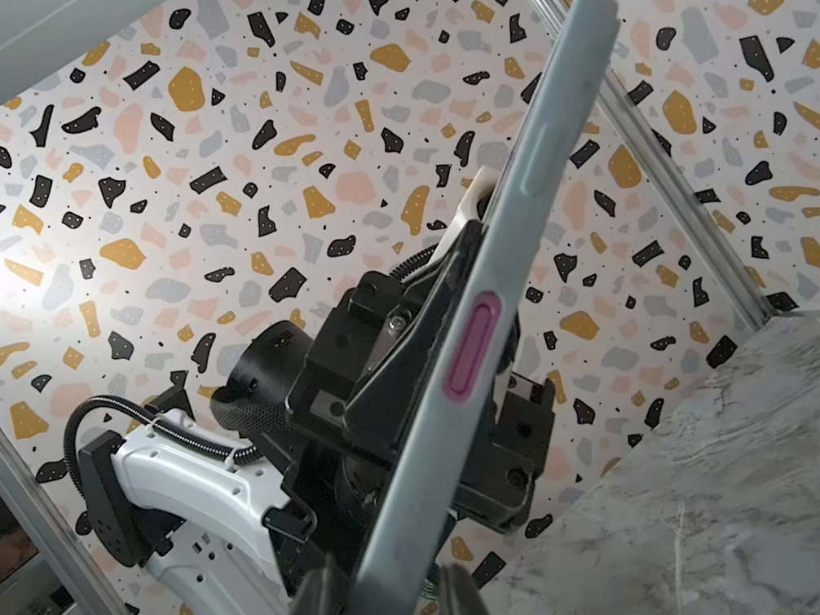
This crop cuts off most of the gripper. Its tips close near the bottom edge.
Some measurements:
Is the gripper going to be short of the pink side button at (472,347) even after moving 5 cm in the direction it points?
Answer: No.
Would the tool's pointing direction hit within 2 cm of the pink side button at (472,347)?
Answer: No.
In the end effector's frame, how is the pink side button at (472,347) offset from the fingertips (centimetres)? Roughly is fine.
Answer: You'd move 2 cm to the right, 3 cm up and 2 cm forward.
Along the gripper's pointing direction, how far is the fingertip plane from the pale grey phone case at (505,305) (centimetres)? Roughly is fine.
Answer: About 3 cm along the axis.
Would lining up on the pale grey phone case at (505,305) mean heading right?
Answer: Yes.
